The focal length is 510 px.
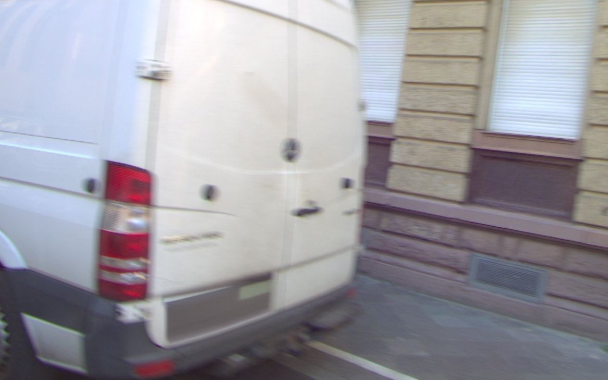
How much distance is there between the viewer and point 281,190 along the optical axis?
290cm

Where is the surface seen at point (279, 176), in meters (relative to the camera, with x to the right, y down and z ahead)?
(-0.12, -0.07, 2.89)

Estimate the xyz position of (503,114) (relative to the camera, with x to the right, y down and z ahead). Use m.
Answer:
(2.22, -0.80, 5.44)

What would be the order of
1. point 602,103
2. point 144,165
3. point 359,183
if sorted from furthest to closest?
1. point 602,103
2. point 359,183
3. point 144,165

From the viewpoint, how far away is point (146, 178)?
235 cm

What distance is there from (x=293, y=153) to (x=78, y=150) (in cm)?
104

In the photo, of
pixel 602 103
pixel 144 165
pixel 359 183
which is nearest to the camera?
pixel 144 165

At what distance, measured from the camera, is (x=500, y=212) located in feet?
17.0

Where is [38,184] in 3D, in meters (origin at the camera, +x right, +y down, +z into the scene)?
(-1.26, -0.03, 2.70)

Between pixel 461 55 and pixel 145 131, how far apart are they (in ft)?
13.3

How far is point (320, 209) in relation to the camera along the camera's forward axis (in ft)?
10.6

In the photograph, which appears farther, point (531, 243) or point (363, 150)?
point (531, 243)

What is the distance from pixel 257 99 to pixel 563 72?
12.4ft

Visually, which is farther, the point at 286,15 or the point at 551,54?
the point at 551,54

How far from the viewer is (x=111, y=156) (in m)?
2.34

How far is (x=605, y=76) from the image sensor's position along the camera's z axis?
14.7 feet

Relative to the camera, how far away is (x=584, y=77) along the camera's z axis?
4883mm

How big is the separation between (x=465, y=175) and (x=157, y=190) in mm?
3895

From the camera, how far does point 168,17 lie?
2.39 metres

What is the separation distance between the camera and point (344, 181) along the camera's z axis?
338cm

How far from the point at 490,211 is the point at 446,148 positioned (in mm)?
825

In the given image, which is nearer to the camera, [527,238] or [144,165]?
[144,165]

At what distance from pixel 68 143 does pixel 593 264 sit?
4326mm
